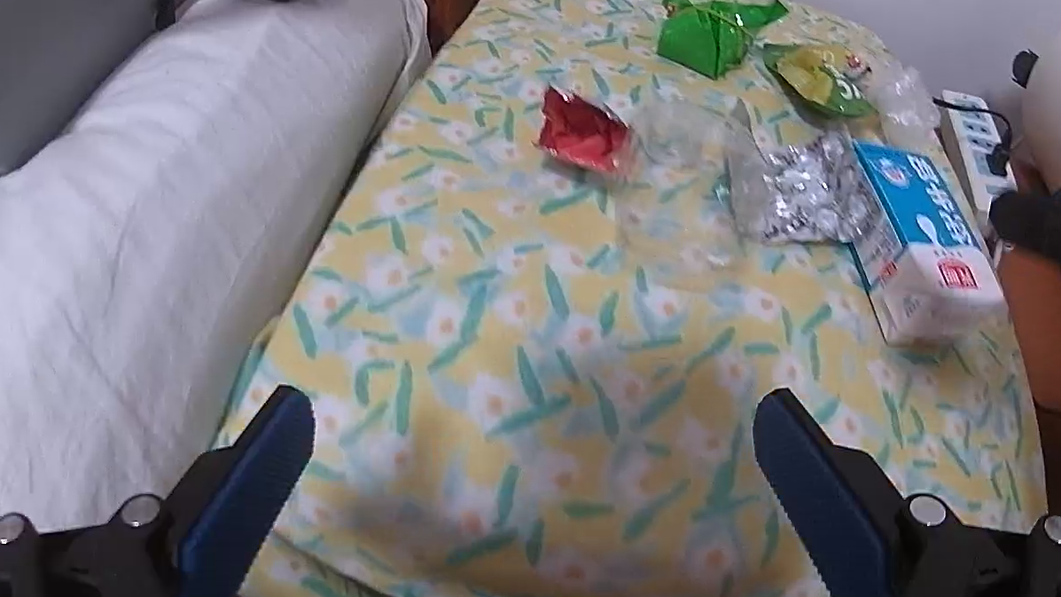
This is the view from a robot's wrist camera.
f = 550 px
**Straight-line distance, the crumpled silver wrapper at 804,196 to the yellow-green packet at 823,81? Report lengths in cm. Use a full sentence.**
Measured in 3D, the distance from the crumpled silver wrapper at 804,196 to the yellow-green packet at 823,81 is 10.7 centimeters.

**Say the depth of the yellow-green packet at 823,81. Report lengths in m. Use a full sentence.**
The distance between the lens and the yellow-green packet at 823,81 is 0.317 meters.

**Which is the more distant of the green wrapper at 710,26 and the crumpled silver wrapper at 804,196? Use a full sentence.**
Given the green wrapper at 710,26 and the crumpled silver wrapper at 804,196, the farther one from the lens is the green wrapper.

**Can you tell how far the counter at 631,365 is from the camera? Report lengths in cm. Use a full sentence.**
The counter at 631,365 appears at a camera distance of 20.5 centimeters.

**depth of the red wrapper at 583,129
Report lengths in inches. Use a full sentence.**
From the viewpoint of this photo, the red wrapper at 583,129 is 10.1 inches away.

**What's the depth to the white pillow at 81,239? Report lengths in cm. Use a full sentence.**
The distance between the lens and the white pillow at 81,239 is 15.1 centimeters.

